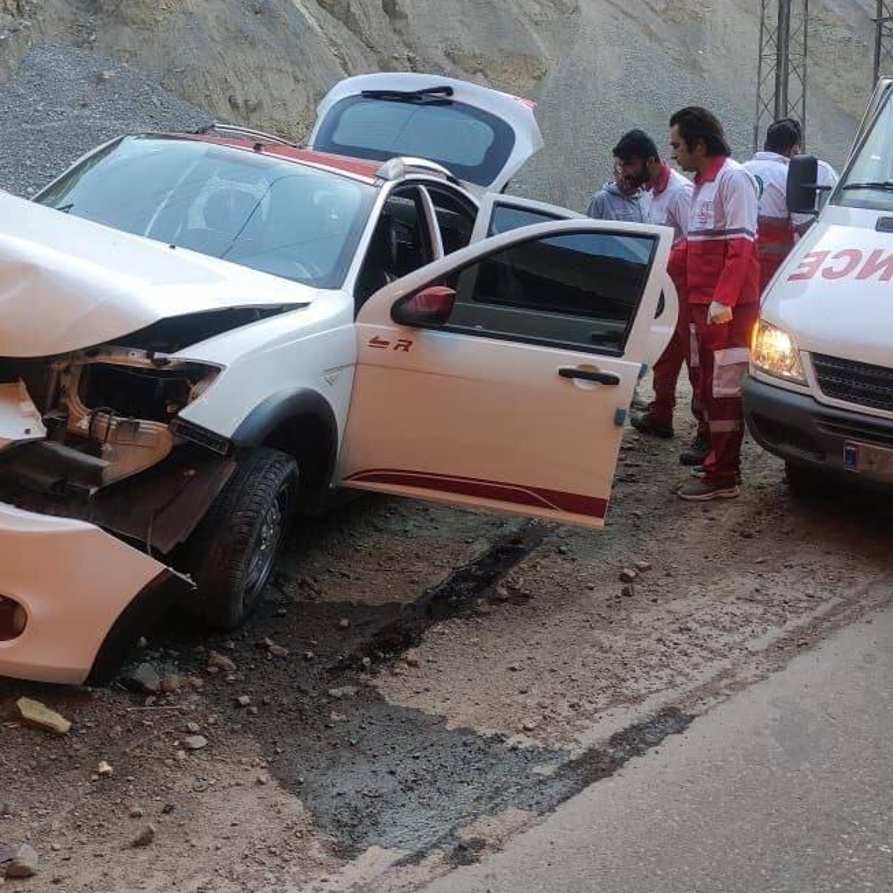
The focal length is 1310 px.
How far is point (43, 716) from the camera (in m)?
3.86
